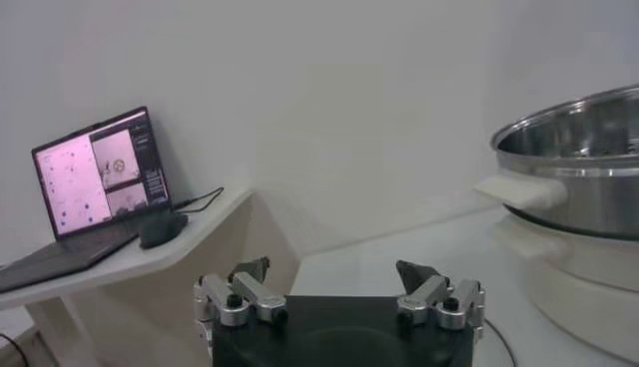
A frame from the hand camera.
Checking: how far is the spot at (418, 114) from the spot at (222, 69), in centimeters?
44.0
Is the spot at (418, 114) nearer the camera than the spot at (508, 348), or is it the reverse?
spot at (508, 348)
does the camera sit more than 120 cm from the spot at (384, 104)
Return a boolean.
false
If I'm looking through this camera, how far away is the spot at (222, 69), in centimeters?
72.7
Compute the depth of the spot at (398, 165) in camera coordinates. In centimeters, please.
71.9
